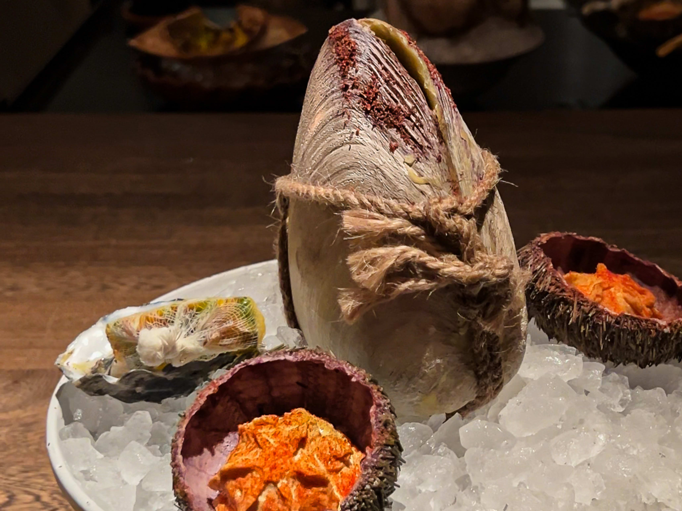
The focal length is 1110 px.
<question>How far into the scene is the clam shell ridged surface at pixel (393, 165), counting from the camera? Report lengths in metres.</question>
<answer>0.369 metres</answer>
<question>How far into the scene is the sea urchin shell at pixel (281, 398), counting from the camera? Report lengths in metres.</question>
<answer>0.385 metres</answer>
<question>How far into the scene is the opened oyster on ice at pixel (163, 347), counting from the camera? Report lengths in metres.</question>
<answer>0.408 metres</answer>
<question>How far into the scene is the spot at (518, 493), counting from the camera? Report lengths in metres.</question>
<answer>0.381 metres</answer>
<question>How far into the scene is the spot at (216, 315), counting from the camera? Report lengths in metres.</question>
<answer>0.420 metres</answer>
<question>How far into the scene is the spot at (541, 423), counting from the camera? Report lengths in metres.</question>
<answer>0.403 metres</answer>
